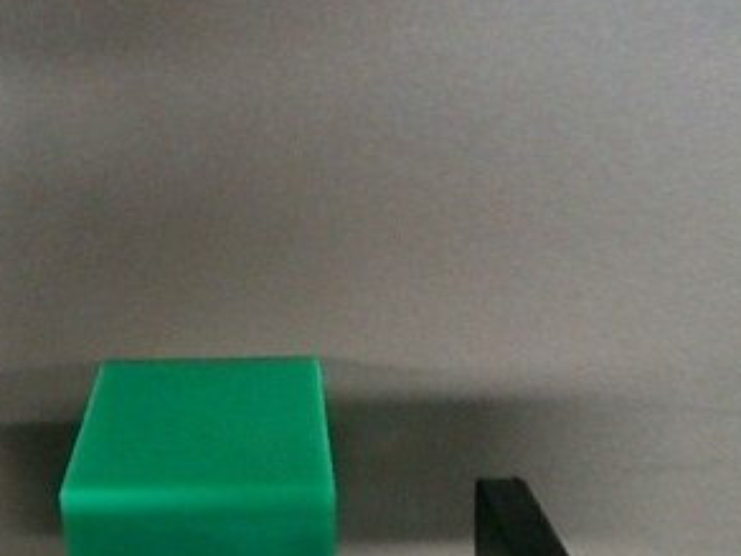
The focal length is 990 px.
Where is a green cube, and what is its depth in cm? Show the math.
Location: (199, 493)
Edges: (67, 535), (334, 529)
Apparent size = sqrt((334 - 67)**2 + (535 - 529)**2) = 267 px
Real size ~ 3.5 cm
Depth = focal length * real size / apparent size = 990 * 3.5 / 267 = 13.0 cm
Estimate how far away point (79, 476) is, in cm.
13.0
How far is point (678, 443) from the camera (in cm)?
15.4
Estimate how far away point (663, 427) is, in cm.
15.4
